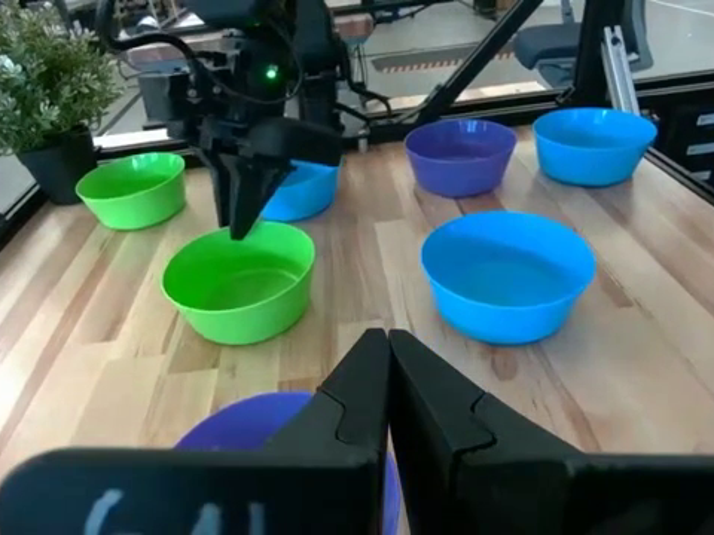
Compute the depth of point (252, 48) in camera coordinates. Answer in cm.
35.8 centimeters.
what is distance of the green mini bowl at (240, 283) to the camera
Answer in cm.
42.7 centimeters.
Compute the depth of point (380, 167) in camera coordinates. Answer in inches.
23.7 inches.
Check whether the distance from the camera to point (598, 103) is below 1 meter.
Yes.
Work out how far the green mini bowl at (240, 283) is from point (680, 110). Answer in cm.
62.5 centimeters.
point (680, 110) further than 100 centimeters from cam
No.
